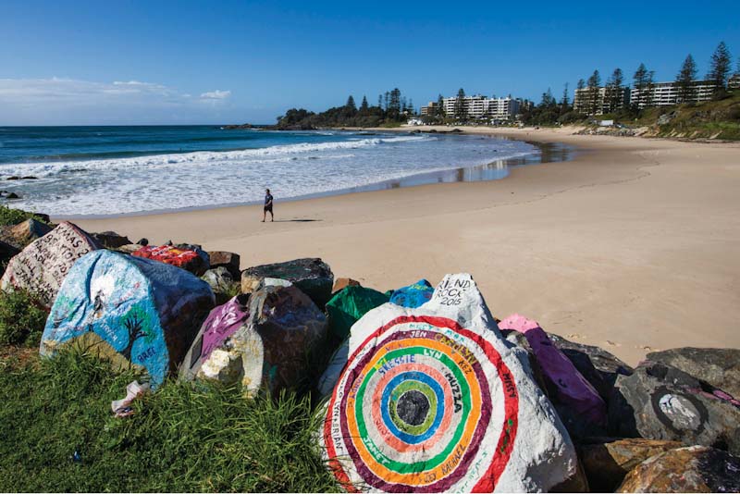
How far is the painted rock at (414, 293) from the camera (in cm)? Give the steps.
Endpoints: (391, 302), (433, 287)
True size ≈ 38.9 cm
Size in the image = √((433 − 391)² + (302 − 287)²) = 45 px
Focal length ≈ 460 px
Depth = focal length × true size ÷ size in the image = 460 × 38.9 ÷ 45 = 397.6 cm
